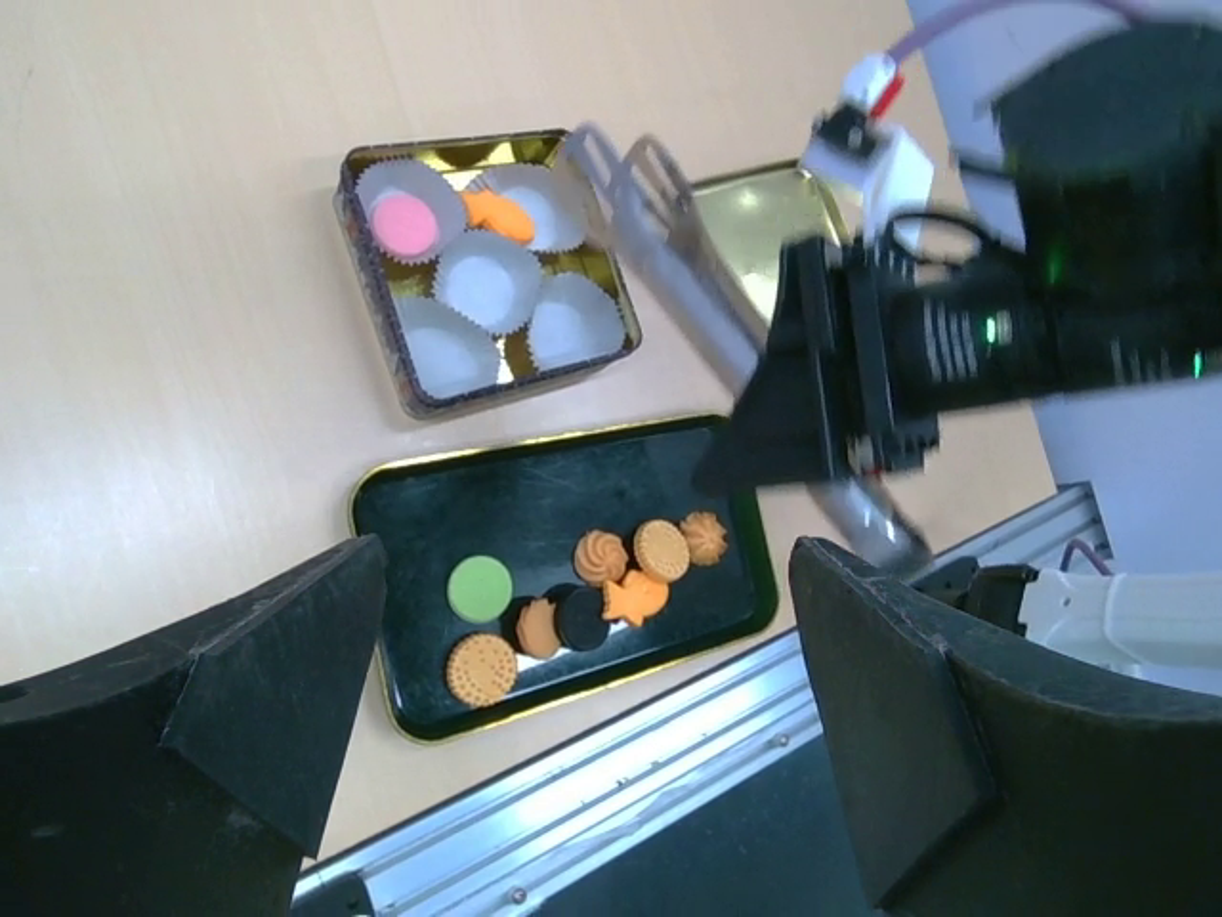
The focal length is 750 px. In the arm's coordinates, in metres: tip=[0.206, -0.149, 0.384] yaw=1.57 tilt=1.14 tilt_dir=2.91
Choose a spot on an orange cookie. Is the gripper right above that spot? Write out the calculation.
Orange cookie: pixel (659, 545)
Going straight down, the gripper lands at: (352, 595)
Offset right in the picture ≈ 0.216 m
Offset up in the picture ≈ 0.038 m
Picture right, in the arm's axes = (cos(yaw), sin(yaw)) = (cos(1.57), sin(1.57)) = (0.001, 1.000)
Picture up, in the arm's axes = (-sin(yaw), cos(yaw)) = (-1.000, 0.001)
Move = offset right × picture right + offset up × picture up = 0.216 × (0.001, 1.000) + 0.038 × (-1.000, 0.001) = (-0.038, 0.216) m
Target = tip + move = (0.206, -0.149) + (-0.038, 0.216) = (0.168, 0.067) m
Distance to move = √((-0.038)² + 0.216²) = 0.219 m
Lined up (within 0.02 m)? 0.219 ≥ 0.02, so no
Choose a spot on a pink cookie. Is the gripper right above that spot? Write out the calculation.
Pink cookie: pixel (405, 228)
Going straight down, the gripper lands at: (352, 595)
Offset right in the picture ≈ 0.015 m
Offset up in the picture ≈ 0.242 m
Picture right, in the arm's axes = (cos(yaw), sin(yaw)) = (cos(1.57), sin(1.57)) = (0.001, 1.000)
Picture up, in the arm's axes = (-sin(yaw), cos(yaw)) = (-1.000, 0.001)
Move = offset right × picture right + offset up × picture up = 0.015 × (0.001, 1.000) + 0.242 × (-1.000, 0.001) = (-0.242, 0.015) m
Target = tip + move = (0.206, -0.149) + (-0.242, 0.015) = (-0.036, -0.134) m
Distance to move = √((-0.242)² + 0.015²) = 0.242 m
Lined up (within 0.02 m)? 0.242 ≥ 0.02, so no
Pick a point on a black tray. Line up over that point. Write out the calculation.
Black tray: pixel (520, 505)
Going straight down, the gripper lands at: (352, 595)
Offset right in the picture ≈ 0.111 m
Offset up in the picture ≈ 0.064 m
Picture right, in the arm's axes = (cos(yaw), sin(yaw)) = (cos(1.57), sin(1.57)) = (0.001, 1.000)
Picture up, in the arm's axes = (-sin(yaw), cos(yaw)) = (-1.000, 0.001)
Move = offset right × picture right + offset up × picture up = 0.111 × (0.001, 1.000) + 0.064 × (-1.000, 0.001) = (-0.064, 0.111) m
Target = tip + move = (0.206, -0.149) + (-0.064, 0.111) = (0.142, -0.038) m
Distance to move = √((-0.064)² + 0.111²) = 0.128 m
Lined up to begin with (within 0.02 m)? 0.128 ≥ 0.02, so no
